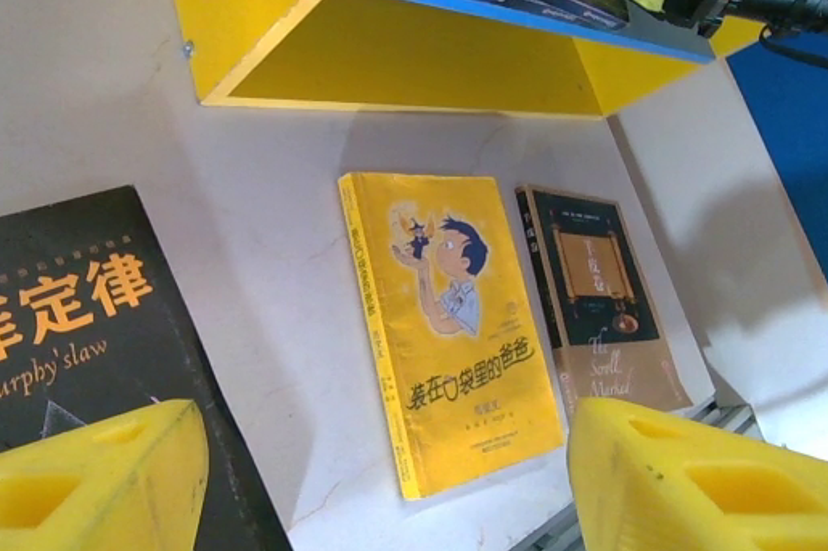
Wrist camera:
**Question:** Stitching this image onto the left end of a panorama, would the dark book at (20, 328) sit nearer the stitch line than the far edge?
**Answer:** no

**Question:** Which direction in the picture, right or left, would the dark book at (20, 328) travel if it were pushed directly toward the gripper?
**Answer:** right

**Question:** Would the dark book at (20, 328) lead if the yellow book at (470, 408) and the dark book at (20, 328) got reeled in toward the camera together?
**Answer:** yes

